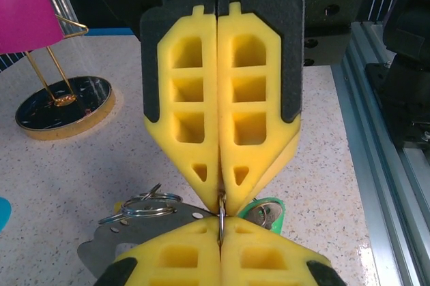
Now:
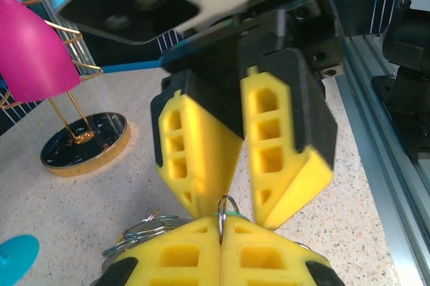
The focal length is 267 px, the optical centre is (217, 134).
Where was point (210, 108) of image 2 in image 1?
moved
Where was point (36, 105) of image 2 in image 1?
[12, 62]
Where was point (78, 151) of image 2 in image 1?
[57, 114]
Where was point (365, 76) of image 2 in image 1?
[359, 62]
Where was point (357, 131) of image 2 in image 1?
[347, 115]
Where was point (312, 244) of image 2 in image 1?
[294, 222]
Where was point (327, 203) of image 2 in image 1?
[312, 184]
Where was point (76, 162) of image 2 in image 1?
[55, 125]
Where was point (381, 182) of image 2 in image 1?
[366, 167]
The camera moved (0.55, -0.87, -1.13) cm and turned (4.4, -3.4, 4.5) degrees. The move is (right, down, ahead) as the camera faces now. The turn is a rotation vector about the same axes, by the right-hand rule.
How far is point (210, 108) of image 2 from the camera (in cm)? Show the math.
Match in image 1: it moved, so can't triangulate
Estimated depth ≈ 14.3 cm
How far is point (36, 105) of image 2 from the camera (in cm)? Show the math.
Match in image 1: (12, 62)
Lens distortion: small
Without the rotation = (12, 62) rotated by (-4.4, 3.4, -4.5) degrees = (35, 101)
Parallax in y = 101 - 105 = -4 px, too small to triangulate
Estimated depth ≈ 66.8 cm
